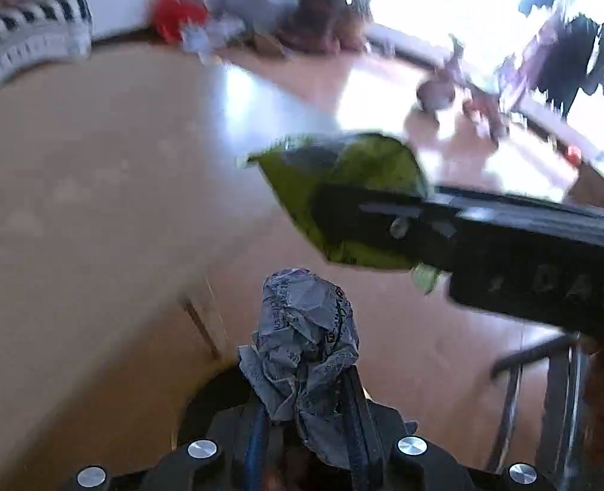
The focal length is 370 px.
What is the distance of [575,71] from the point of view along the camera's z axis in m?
1.773

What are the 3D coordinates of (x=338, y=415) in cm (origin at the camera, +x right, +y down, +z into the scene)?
(1.1, 5.1, 10.2)

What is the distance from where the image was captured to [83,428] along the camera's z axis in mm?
505

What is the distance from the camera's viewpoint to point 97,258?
23.9 centimetres

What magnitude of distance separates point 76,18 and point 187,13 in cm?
129.7

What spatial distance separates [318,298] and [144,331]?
0.148 metres

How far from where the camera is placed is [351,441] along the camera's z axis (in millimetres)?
82

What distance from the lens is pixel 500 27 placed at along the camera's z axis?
7.320ft

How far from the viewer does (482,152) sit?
1.919m

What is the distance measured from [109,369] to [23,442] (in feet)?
0.241

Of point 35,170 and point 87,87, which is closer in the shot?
point 35,170

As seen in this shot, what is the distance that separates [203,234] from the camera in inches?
11.03

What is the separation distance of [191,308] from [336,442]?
0.411m

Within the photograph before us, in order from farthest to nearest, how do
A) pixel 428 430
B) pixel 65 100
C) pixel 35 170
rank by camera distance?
1. pixel 428 430
2. pixel 65 100
3. pixel 35 170

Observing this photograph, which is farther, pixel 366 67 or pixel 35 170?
pixel 366 67

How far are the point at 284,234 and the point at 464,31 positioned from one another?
270.4cm

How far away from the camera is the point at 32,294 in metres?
0.203

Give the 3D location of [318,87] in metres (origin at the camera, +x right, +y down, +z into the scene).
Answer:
(0.085, -0.857, 1.848)

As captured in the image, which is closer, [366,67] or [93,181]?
[93,181]

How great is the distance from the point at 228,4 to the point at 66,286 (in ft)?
9.189

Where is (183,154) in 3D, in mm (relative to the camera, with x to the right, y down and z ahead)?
(-118, -93, 348)

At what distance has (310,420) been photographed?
0.097m

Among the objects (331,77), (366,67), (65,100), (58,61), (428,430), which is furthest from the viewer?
(366,67)
